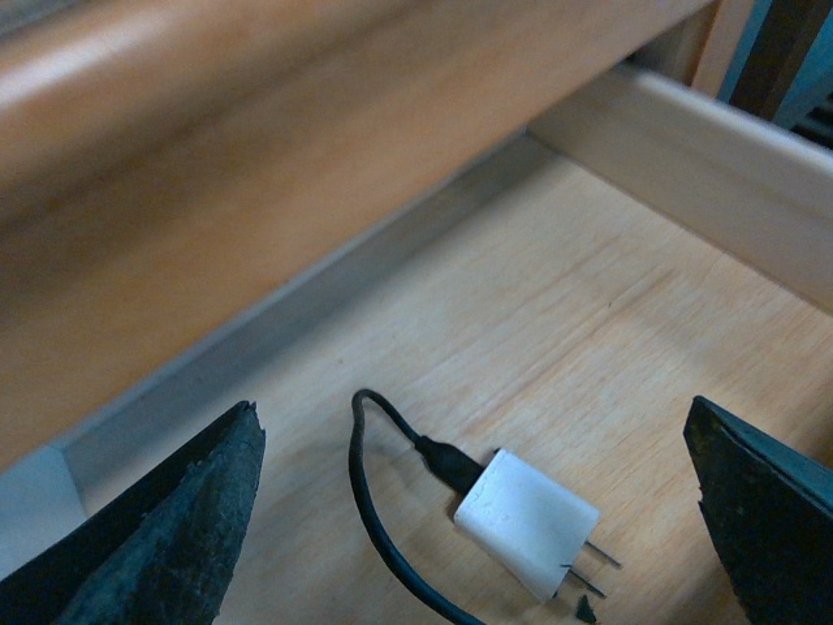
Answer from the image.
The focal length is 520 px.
Q: Robot self-check: advance 370 mm in gripper direction; still short of the open drawer located at <612, 300>?
A: No
Q: Could you work out how far sideways the hand must move to line up with the charger located at <527, 521>?
A: Right: 39 mm
Q: Determine if the end effector, advanced 200 mm along its pointing direction, would still be short of the charger located at <527, 521>.
A: No
Q: Sideways move to line up with the open drawer located at <612, 300>, please.
A: Right: 112 mm
Q: Up or down, and how much, to bring the fingers in line with the charger located at <527, 521> in the wrist camera picture?
A: Down: 123 mm
